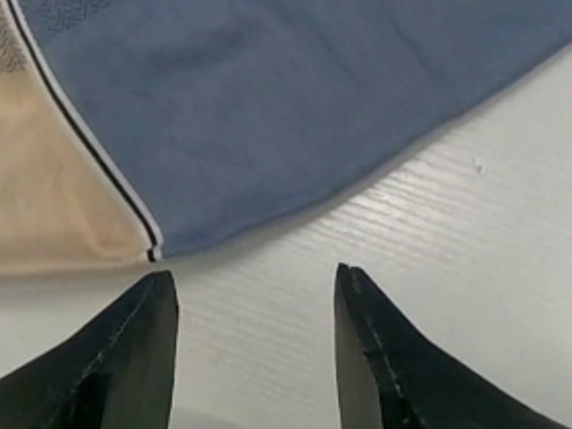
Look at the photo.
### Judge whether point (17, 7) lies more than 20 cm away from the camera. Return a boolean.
true

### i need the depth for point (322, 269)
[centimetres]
30.3

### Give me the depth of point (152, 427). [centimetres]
11.8

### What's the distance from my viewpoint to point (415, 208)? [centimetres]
29.4

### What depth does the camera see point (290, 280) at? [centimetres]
30.6

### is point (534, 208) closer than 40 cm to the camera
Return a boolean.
true

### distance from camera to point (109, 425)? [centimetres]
9.0

